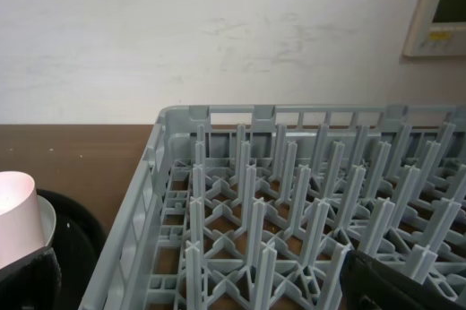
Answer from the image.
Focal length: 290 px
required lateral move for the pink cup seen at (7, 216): Left.
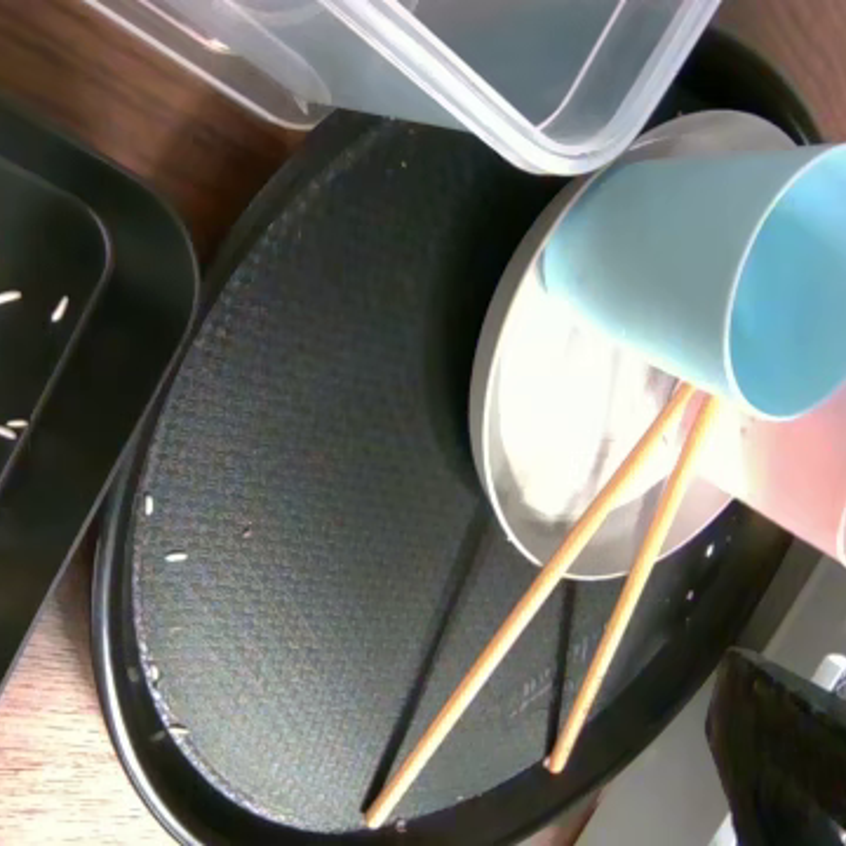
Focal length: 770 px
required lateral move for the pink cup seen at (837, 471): Right.
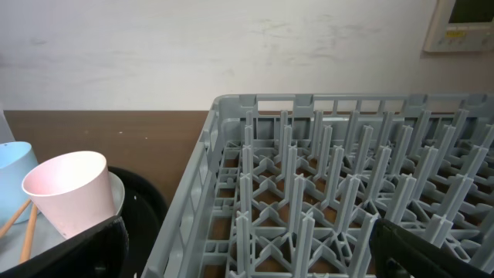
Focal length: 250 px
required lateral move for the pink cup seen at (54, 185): Left.
